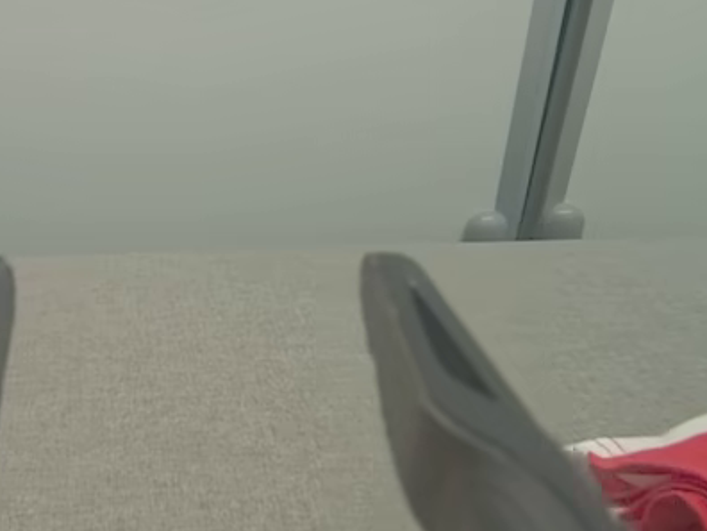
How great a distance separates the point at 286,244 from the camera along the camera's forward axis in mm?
786

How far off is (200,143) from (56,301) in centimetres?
33.1

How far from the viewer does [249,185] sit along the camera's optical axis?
749mm

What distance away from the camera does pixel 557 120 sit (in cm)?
80.7

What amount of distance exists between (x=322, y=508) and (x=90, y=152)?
478 millimetres

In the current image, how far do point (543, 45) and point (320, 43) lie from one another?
192 mm

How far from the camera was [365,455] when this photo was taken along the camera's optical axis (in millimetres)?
325

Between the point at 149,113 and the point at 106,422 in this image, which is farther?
the point at 149,113

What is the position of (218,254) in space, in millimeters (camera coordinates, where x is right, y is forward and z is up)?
(-74, 473, 6)

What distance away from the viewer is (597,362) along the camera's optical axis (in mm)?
396

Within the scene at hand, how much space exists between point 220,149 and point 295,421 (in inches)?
16.79

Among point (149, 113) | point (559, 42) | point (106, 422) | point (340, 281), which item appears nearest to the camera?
point (106, 422)

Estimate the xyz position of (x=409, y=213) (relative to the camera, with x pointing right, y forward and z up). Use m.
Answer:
(0.048, 0.809, 0.048)

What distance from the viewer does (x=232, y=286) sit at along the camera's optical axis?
0.43m

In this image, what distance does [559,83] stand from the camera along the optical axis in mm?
790

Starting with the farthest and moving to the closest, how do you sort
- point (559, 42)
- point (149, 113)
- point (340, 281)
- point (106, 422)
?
point (559, 42), point (149, 113), point (340, 281), point (106, 422)

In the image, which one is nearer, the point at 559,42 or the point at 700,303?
the point at 700,303

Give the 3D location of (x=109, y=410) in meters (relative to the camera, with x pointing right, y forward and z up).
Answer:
(-0.094, 0.333, -0.056)

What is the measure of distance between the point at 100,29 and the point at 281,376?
1.305ft

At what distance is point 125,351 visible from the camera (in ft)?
1.22

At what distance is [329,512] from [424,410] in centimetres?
22.5

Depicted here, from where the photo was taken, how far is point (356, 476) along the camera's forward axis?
31.6cm
